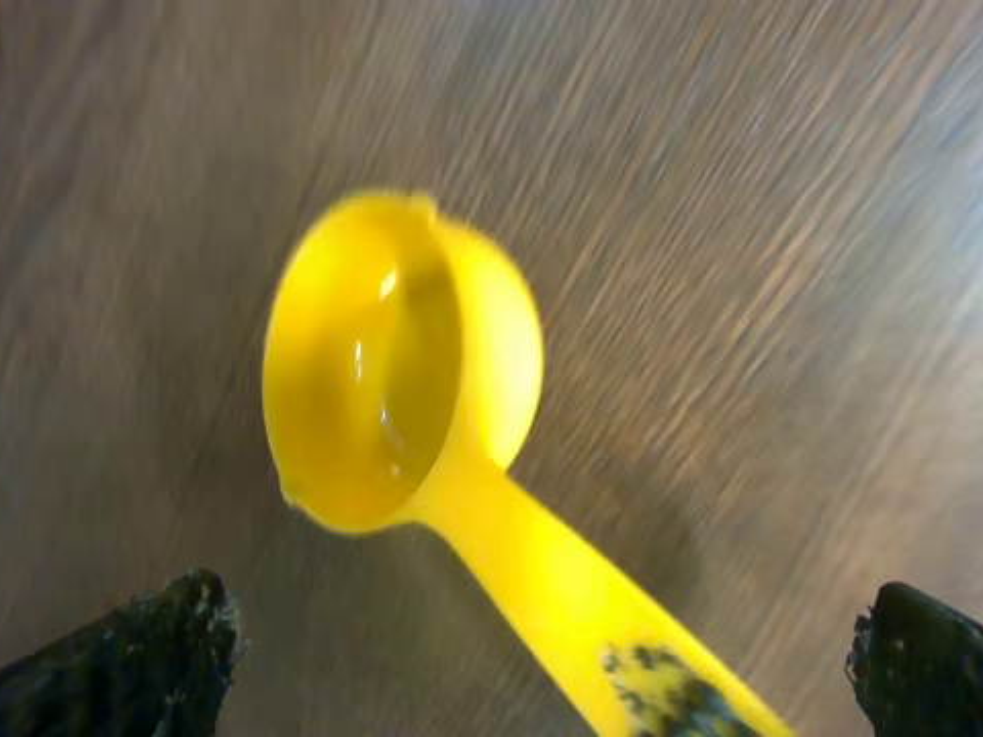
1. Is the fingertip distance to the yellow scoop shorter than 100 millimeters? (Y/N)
Y
